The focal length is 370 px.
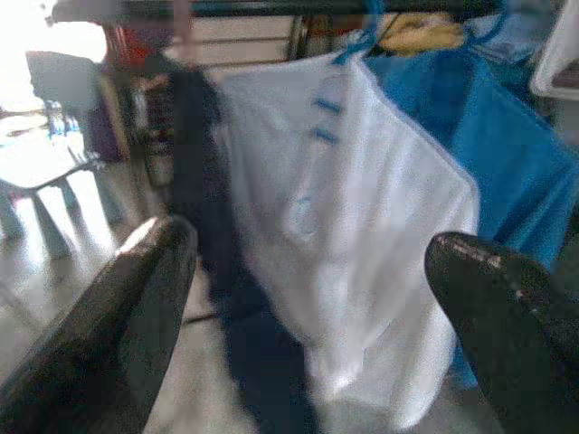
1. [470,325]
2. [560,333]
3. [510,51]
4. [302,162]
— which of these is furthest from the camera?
[510,51]

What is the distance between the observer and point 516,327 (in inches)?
2.66

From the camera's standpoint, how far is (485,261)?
0.077 m

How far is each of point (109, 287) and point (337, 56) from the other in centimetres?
37.8

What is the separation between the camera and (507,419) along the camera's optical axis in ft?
0.232

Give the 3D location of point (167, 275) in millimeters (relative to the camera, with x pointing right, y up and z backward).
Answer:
(-26, -13, -78)

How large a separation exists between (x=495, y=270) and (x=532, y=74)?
0.883 meters

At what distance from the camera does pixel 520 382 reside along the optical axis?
6.7cm

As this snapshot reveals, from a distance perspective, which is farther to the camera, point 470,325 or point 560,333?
point 470,325

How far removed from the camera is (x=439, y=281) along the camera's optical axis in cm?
9.5

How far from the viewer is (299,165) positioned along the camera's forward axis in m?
0.455

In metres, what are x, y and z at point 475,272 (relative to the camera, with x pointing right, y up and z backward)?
(0.040, -0.012, -0.079)

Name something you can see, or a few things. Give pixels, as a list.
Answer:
- blue hanger (357, 46)

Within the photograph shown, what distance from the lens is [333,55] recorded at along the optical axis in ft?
1.281

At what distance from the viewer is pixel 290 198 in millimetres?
473

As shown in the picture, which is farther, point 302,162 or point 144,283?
point 302,162

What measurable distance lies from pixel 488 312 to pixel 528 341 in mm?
12
